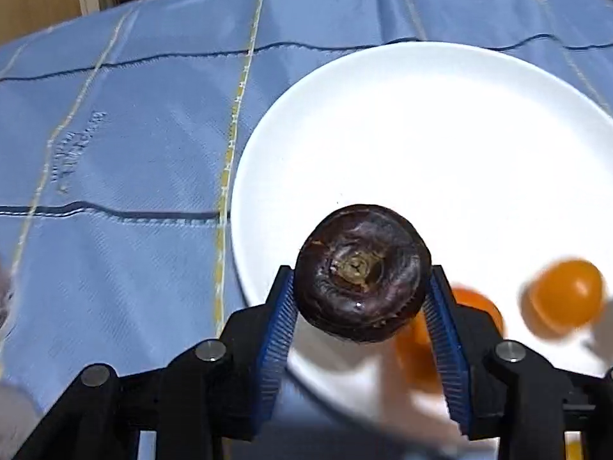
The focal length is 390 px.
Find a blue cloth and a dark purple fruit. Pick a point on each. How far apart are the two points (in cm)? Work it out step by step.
Blue cloth: at (121, 98), depth ≈ 27.4 cm
Dark purple fruit: at (363, 265), depth ≈ 11.0 cm
Difference in the image plane ≈ 21.5 cm
Depth difference = 27.4 - 11.0 = 16.4 cm
Straight-line distance = sqrt(difference in the image plane^2 + depth difference^2) = sqrt(21.5^2 + 16.4^2) = 27.0 cm
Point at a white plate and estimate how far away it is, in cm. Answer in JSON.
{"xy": [509, 170], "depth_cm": 24.0}
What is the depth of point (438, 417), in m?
0.136
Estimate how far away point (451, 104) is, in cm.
26.5
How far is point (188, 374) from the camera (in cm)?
6.8
